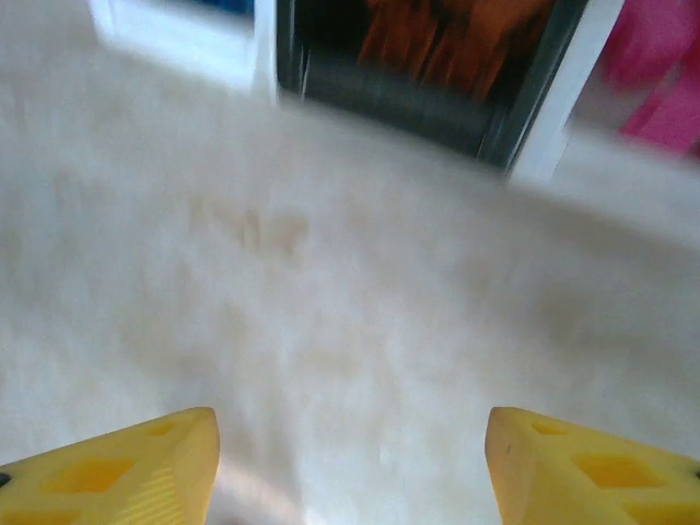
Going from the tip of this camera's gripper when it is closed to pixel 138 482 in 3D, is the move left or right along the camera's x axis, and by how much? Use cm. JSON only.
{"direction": "left", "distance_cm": 3.1}

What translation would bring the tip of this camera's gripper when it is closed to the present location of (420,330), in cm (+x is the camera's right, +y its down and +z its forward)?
(3.4, -0.4, 12.2)

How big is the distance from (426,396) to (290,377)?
2.75 inches

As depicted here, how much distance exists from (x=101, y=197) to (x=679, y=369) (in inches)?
12.69

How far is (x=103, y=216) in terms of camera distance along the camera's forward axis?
0.260 metres

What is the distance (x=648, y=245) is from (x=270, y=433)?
8.14 inches

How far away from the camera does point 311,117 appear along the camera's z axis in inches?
9.62

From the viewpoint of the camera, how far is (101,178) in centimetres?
26.5

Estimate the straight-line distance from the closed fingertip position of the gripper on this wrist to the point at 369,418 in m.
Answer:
0.127

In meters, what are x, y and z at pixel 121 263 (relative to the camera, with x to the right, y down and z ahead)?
(-0.135, -0.002, 0.253)

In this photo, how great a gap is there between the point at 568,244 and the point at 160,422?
7.68 inches

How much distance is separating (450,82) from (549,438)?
0.586 feet

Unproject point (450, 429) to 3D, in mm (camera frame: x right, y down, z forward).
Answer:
(48, 78, 206)

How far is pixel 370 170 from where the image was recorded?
23.3cm

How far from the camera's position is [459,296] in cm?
21.4

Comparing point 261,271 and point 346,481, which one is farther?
point 261,271

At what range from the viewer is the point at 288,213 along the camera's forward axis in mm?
238

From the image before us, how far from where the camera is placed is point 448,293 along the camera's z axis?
0.707ft

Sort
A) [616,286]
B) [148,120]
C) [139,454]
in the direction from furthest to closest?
[148,120] → [616,286] → [139,454]

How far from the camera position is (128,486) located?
6.1 centimetres

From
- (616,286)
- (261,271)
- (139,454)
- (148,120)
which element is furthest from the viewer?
(148,120)

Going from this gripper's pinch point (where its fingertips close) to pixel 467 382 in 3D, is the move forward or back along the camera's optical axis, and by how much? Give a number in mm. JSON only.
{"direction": "forward", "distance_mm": 114}

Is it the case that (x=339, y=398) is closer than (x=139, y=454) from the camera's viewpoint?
No

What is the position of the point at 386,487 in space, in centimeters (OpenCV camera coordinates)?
(1.8, 10.6, 20.7)

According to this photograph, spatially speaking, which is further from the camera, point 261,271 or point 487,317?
point 261,271

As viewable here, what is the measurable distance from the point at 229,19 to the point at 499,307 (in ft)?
0.676

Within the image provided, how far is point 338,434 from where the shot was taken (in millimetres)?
215
